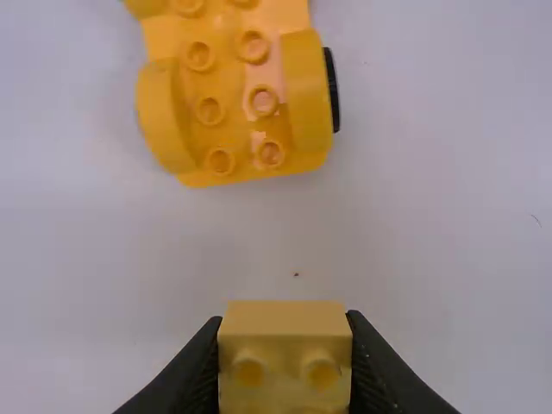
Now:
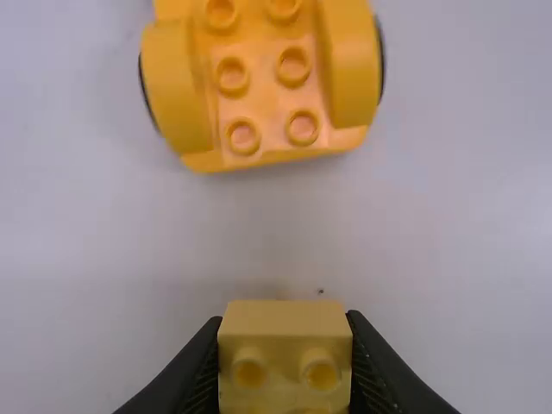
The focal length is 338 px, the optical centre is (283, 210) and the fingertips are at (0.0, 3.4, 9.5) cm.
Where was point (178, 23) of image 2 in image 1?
[164, 71]
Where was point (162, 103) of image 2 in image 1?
[152, 137]
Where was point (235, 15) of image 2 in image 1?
[212, 59]
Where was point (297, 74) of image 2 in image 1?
[265, 108]
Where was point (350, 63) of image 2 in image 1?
[305, 105]
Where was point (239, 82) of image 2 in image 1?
[217, 115]
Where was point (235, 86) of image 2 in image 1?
[214, 118]
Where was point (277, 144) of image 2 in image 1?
[251, 166]
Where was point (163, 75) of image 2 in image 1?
[152, 115]
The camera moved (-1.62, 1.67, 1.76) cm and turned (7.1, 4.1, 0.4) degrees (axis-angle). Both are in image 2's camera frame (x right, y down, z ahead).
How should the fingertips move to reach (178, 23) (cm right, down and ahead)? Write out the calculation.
Match in image 1: (164, 71)
Lens distortion: small
Without the rotation = (164, 71) rotated by (-7.1, -4.1, -0.4) degrees = (141, 116)
Shift in y = 116 - 23 = 93 px
Pixels from centre = 116 - 210 = -94 px
Depth = (focal length * move down - pixels from centre * move ahead) / shift = (338 * 1.67 - (-94) * 1.76) / 93 = (564.46 - (-165.44)) / 93 = 729.9 / 93 = 7.8 cm
Right of the camera = (x - centre x) * depth / focal length = (178 - 283) * 7.8 / 338 = -2.4 cm
Down from the camera = (y - centre y) * depth / focal length = (23 - 210) * 7.8 / 338 = -4.3 cm
From the fingertips = (right, down, depth) - fingertips = (-2.4, -4.3, 7.8) - (0.0, 3.4, 9.5) = (-2.4, -7.7, -1.7) cm
Between the fingers? no
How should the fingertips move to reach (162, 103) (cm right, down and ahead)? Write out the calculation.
Match in image 1: (152, 137)
Lens distortion: small
Without the rotation = (152, 137) rotated by (-7.1, -4.1, -0.4) degrees = (126, 179)
Shift in y = 179 - 103 = 76 px
Pixels from centre = 179 - 210 = -31 px
Depth = (focal length * move down - pixels from centre * move ahead) / shift = (338 * 1.67 - (-31) * 1.76) / 76 = (564.46 - (-54.56)) / 76 = 619.02 / 76 = 8.1 cm
Right of the camera = (x - centre x) * depth / focal length = (162 - 283) * 8.1 / 338 = -2.9 cm
Down from the camera = (y - centre y) * depth / focal length = (103 - 210) * 8.1 / 338 = -2.6 cm
From the fingertips = (right, down, depth) - fingertips = (-2.9, -2.6, 8.1) - (0.0, 3.4, 9.5) = (-2.9, -6.0, -1.4) cm
Between the fingers? no
